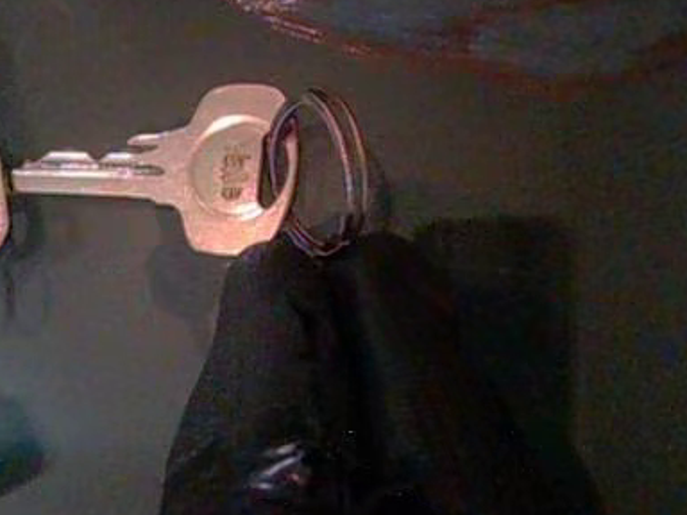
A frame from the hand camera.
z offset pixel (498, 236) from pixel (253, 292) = 32 millimeters
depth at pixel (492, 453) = 67 millimeters
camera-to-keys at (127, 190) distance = 119 millimeters
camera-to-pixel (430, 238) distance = 113 millimeters
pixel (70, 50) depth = 128 millimeters
